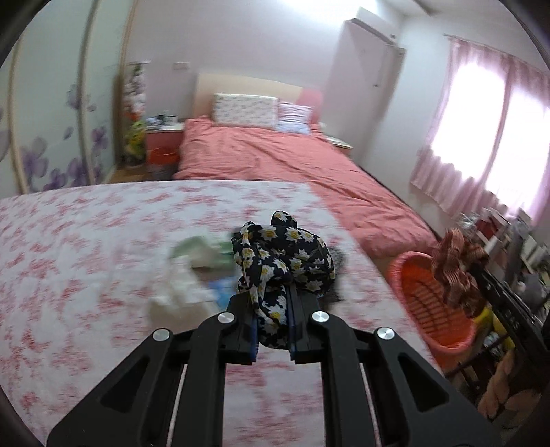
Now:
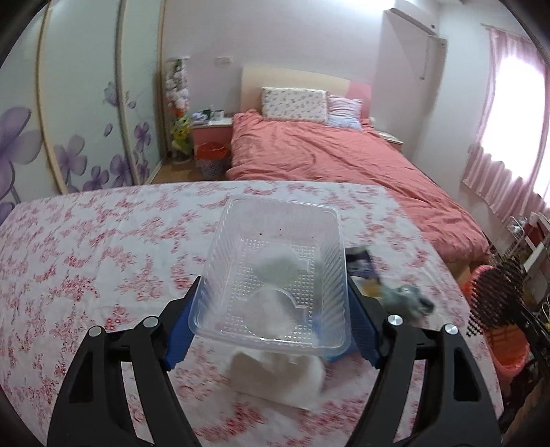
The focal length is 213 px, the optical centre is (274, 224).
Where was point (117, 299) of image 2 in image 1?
[73, 274]
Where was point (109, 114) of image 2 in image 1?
[70, 117]
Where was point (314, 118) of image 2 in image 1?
[263, 123]
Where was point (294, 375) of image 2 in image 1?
[193, 320]
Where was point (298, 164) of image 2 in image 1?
[241, 168]
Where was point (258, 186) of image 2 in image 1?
[191, 184]
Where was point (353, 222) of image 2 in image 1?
[268, 213]
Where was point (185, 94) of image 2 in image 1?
[142, 98]
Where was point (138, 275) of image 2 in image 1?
[89, 255]
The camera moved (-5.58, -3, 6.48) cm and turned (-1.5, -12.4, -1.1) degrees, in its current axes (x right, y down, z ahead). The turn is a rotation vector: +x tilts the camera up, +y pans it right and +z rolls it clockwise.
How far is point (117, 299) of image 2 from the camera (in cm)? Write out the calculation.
Match in image 1: (73, 274)
Lens distortion: too large to triangulate
Estimated depth ≈ 19.5 cm
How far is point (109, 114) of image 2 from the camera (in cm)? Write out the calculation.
Match in image 1: (70, 117)
Lens distortion: too large to triangulate
Estimated depth ≈ 97.1 cm
